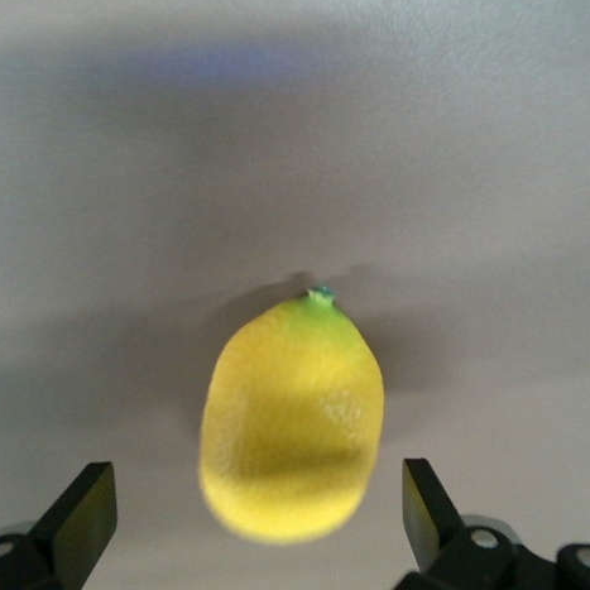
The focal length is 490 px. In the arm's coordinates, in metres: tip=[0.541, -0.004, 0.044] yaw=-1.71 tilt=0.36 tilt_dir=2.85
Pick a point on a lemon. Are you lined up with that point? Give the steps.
Lemon: at (293, 420)
Spot straight below the gripper: (260, 466)
Error right in the picture ≈ 0.012 m
Error up in the picture ≈ 0.026 m
Picture right, in the arm's axes = (cos(yaw), sin(yaw)) = (cos(-1.71), sin(-1.71)) = (-0.139, -0.990)
Picture up, in the arm's axes = (-sin(yaw), cos(yaw)) = (0.990, -0.139)
Move = error right · picture right + error up · picture up = 0.012 · (-0.139, -0.990) + 0.026 · (0.990, -0.139) = (0.024, -0.015) m
Target = tip + move = (0.541, -0.004) + (0.024, -0.015) = (0.565, -0.019) m
Length of the move = √(0.024² + (-0.015)²) = 0.028 m
Lined up (within 0.02 m)? 0.028 ≥ 0.02, so no
